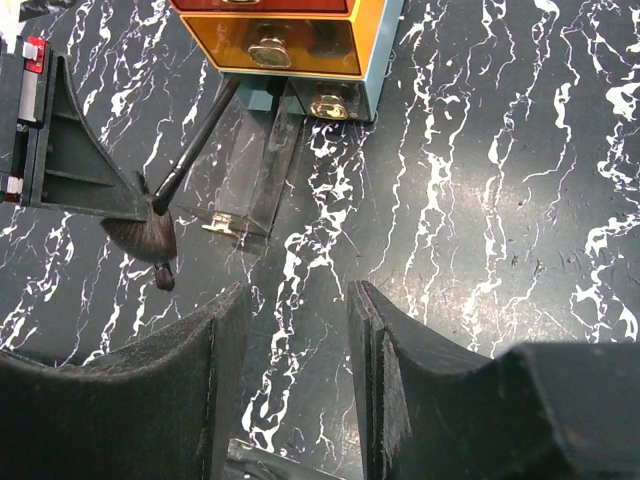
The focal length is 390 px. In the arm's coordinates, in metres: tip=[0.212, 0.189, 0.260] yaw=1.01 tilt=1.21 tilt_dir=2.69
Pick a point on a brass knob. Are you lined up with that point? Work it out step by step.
Brass knob: at (270, 54)
Spot straight below the gripper: (379, 338)
Offset right in the picture ≈ -0.069 m
Offset up in the picture ≈ 0.243 m
Picture right, in the arm's axes = (cos(yaw), sin(yaw)) = (cos(1.01), sin(1.01)) = (0.532, 0.847)
Picture up, in the arm's axes = (-sin(yaw), cos(yaw)) = (-0.847, 0.532)
Move = offset right × picture right + offset up × picture up = -0.069 × (0.532, 0.847) + 0.243 × (-0.847, 0.532) = (-0.243, 0.071) m
Goal = tip + move = (0.212, 0.189) + (-0.243, 0.071) = (-0.031, 0.260) m
Length of the move = √((-0.243)² + 0.071²) = 0.253 m
Lined up (within 0.02 m)? 0.253 ≥ 0.02, so no
